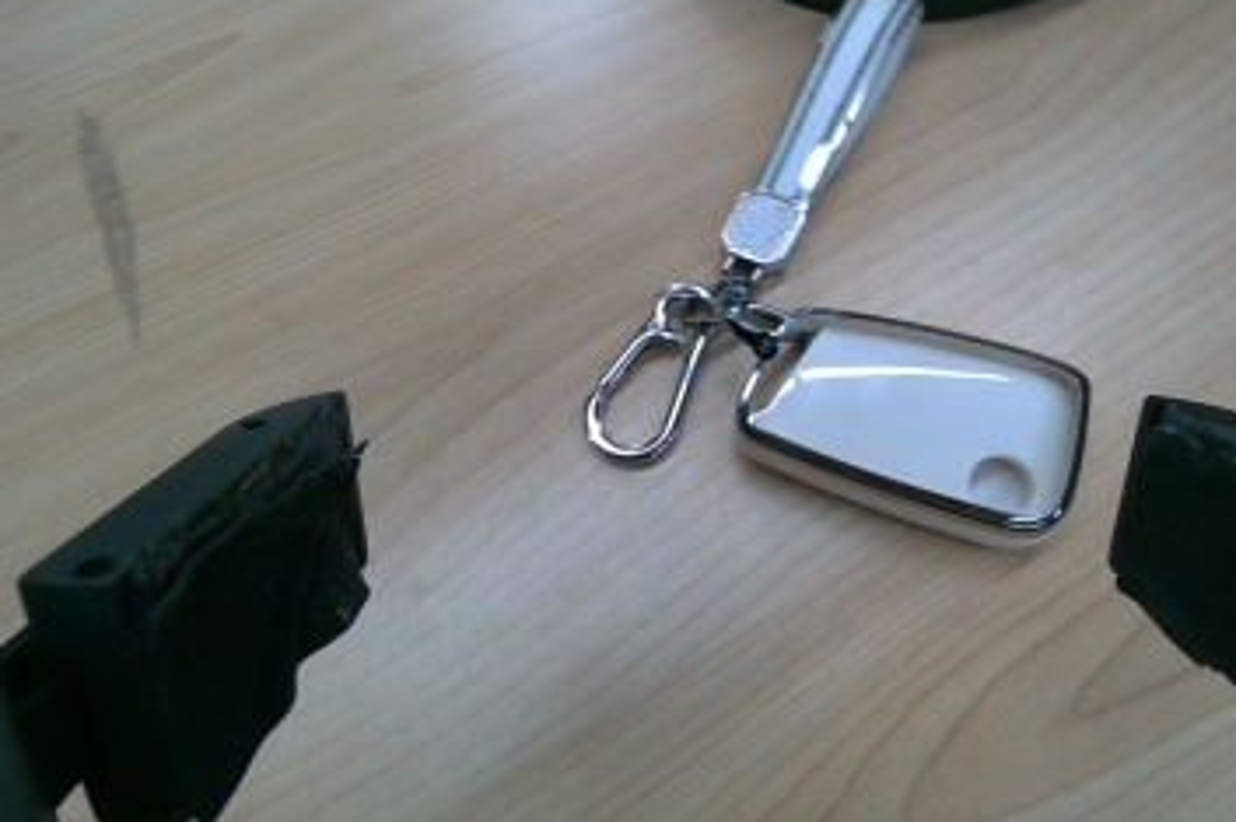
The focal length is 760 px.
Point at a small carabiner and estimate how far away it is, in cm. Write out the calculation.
Location: (677, 330)
Edges: (613, 457), (699, 285)
Size in pixels = √((699 − 613)² + (457 − 285)²) = 192 px
Real size ≈ 4.5 cm
Depth = focal length × real size ÷ size in pixels = 760 × 4.5 ÷ 192 = 17.8 cm
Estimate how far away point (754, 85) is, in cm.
21.0
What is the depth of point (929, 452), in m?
0.15
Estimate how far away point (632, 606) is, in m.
0.16
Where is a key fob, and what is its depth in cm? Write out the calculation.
Location: (922, 417)
Edges: (758, 369), (1075, 470)
Size in pixels = √((1075 − 758)² + (470 − 369)²) = 333 px
Real size ≈ 6.5 cm
Depth = focal length × real size ÷ size in pixels = 760 × 6.5 ÷ 333 = 14.8 cm
